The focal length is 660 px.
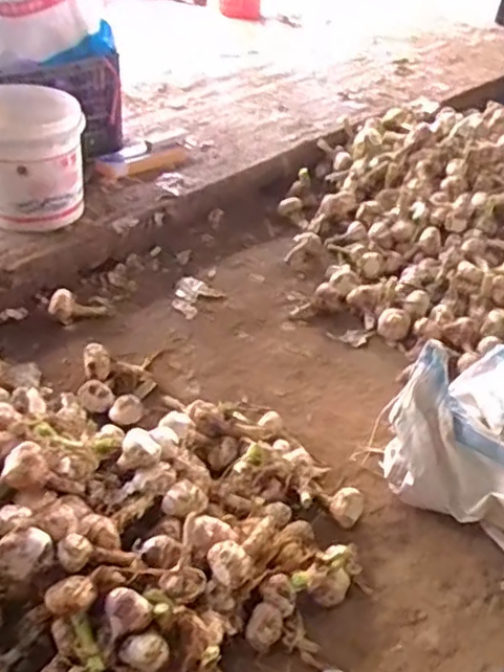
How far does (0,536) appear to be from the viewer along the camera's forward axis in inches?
28.86

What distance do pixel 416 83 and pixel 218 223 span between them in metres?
0.989

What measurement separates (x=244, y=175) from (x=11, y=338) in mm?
672

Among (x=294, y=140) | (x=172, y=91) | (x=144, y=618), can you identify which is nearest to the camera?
(x=144, y=618)

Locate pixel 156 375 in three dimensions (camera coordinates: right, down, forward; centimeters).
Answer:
(-16.5, 6.9, 115.3)

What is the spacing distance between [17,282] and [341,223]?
0.723 meters

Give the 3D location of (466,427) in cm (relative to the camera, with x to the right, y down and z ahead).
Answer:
(30.2, 12.9, 92.0)

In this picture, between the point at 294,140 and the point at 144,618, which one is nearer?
the point at 144,618

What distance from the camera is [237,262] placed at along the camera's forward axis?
1.440m

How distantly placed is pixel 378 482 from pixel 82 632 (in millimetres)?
501

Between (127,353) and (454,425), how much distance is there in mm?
570

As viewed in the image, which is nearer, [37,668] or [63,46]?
[37,668]

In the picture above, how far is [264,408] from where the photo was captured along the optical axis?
1120 millimetres

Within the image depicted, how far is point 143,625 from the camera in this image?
0.712 metres

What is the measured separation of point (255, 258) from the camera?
1.455m

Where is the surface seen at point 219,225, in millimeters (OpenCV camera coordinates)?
(-74, -252, 1546)

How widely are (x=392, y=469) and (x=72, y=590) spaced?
48.1 cm

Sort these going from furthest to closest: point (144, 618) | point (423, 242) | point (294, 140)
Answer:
point (294, 140) > point (423, 242) > point (144, 618)

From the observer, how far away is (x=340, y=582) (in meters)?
0.818

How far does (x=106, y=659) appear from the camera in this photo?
0.700 m

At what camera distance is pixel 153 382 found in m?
1.144

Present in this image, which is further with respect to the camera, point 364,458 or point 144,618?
point 364,458

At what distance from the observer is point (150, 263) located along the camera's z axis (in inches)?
54.40
